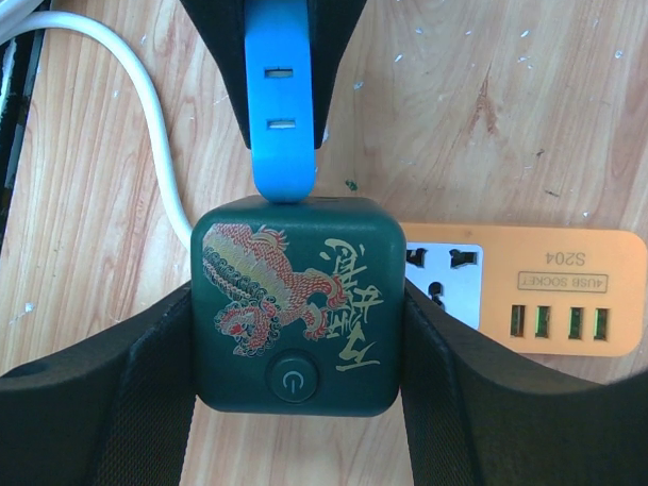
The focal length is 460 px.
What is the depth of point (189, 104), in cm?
20.7
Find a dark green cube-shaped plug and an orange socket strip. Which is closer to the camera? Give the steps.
Dark green cube-shaped plug: at (295, 263), depth ~ 11.8 cm
Orange socket strip: at (552, 279), depth ~ 17.4 cm
Compare the depths: 11.8 < 17.4
Closer to the camera: dark green cube-shaped plug
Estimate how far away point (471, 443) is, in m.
0.07
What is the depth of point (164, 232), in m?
0.21
